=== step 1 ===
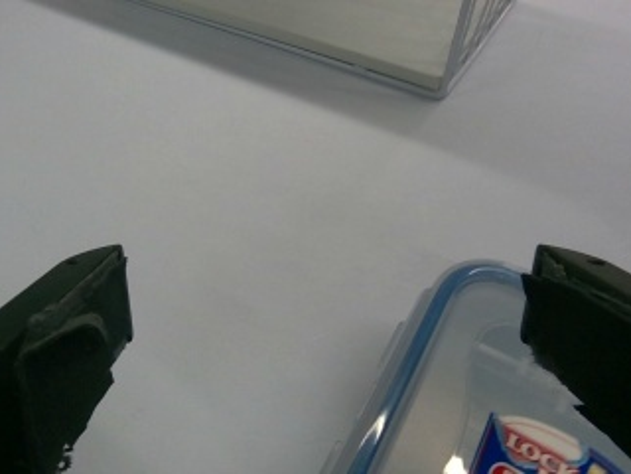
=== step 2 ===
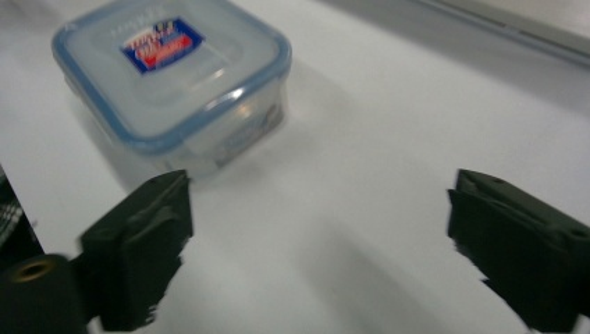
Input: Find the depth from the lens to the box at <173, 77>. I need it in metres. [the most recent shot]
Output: Around 0.140 m.
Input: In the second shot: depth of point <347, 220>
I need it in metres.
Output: The depth is 0.152 m.
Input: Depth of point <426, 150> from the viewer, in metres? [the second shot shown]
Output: The depth is 0.169 m.
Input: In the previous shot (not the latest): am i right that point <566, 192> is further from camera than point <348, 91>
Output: no
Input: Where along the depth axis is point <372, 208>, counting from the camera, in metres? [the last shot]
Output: About 0.154 m from the camera.
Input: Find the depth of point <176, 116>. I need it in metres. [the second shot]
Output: Roughly 0.128 m from the viewpoint.
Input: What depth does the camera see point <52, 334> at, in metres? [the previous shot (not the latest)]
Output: About 0.060 m.
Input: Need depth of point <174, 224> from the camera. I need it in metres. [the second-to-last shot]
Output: 0.221 m.
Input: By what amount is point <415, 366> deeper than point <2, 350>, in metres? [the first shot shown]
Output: 0.124 m, approximately.
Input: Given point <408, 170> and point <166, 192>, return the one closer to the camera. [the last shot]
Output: Point <166, 192>, it seems.
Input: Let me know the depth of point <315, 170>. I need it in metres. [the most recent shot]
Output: Depth: 0.168 m.
